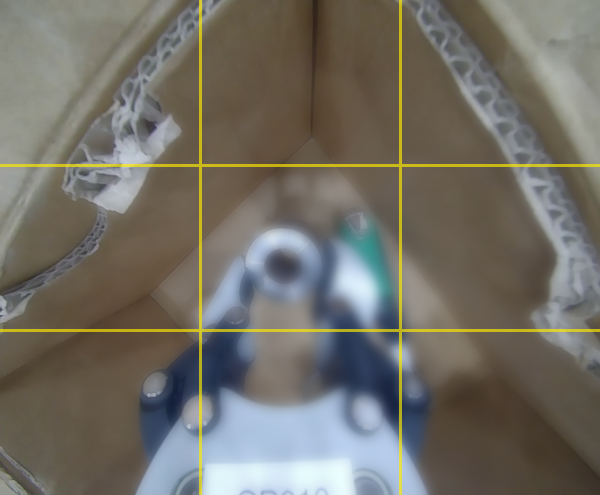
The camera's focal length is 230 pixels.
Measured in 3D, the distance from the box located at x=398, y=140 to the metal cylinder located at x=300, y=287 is 3.0 inches.
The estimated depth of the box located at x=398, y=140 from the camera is 3.3 inches.
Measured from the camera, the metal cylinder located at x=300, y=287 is 4.4 inches away.
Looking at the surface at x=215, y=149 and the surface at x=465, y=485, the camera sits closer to the surface at x=215, y=149.
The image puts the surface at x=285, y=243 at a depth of 4.2 inches.
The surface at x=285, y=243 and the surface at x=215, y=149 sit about 2.1 inches from each other.
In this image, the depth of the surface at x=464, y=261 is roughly 4.2 inches.
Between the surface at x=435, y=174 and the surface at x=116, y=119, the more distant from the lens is the surface at x=435, y=174.
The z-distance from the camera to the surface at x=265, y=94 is 3.5 inches.
